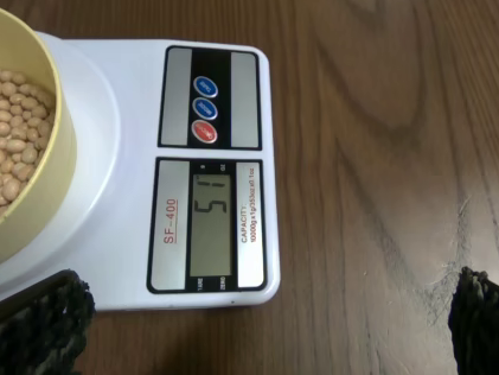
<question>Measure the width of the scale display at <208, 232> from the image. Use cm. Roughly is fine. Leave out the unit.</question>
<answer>5</answer>
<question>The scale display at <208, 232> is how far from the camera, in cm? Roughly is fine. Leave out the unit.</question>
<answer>19</answer>
